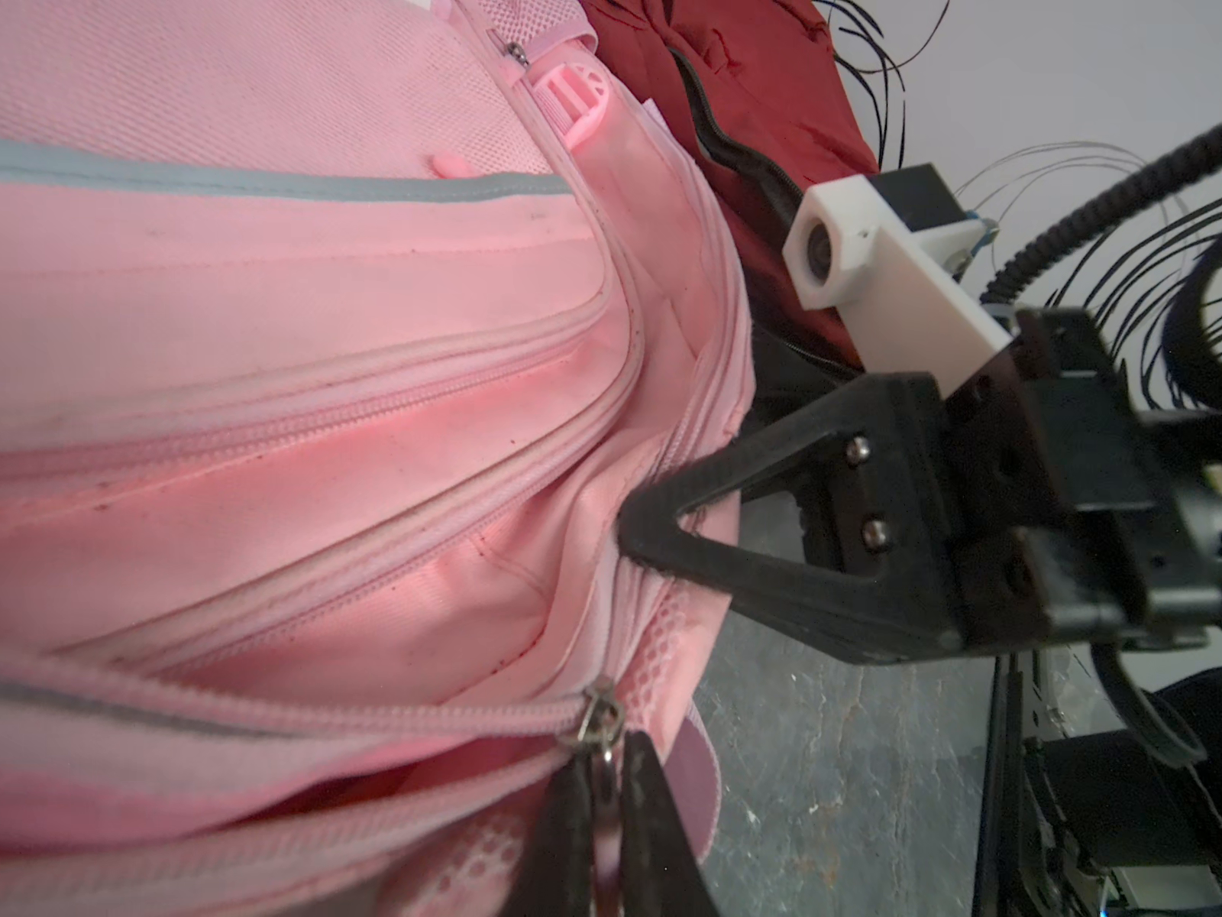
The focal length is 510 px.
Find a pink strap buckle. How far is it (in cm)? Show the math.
Location: (570, 93)
Endpoints: (554, 67), (596, 127)
Apparent span = sqrt((596 - 554)^2 + (127 - 67)^2) = 73 px
True span: about 3.1 cm
Depth = focal length * true span / apparent span = 510 * 3.1 / 73 = 21.7 cm
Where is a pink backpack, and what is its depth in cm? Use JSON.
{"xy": [311, 300], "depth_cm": 10.6}
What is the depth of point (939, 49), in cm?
52.9
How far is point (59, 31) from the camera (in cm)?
10.2
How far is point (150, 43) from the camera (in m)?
0.11
